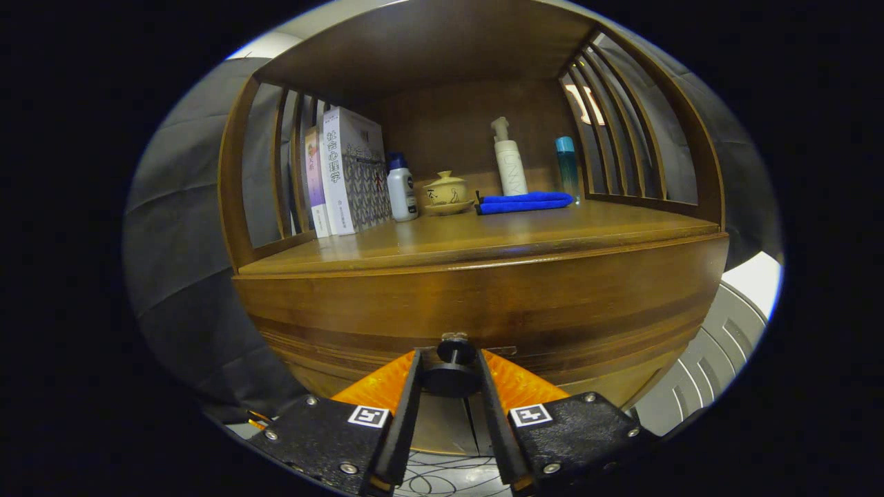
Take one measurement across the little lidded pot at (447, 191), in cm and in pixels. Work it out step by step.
True size ~ 7.4 cm
Edge pixels: (424, 196), (467, 190)
Apparent size = sqrt((467 - 424)**2 + (196 - 190)**2) = 43 px
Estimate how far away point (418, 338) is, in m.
0.155
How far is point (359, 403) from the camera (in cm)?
7.4
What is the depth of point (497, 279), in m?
0.135
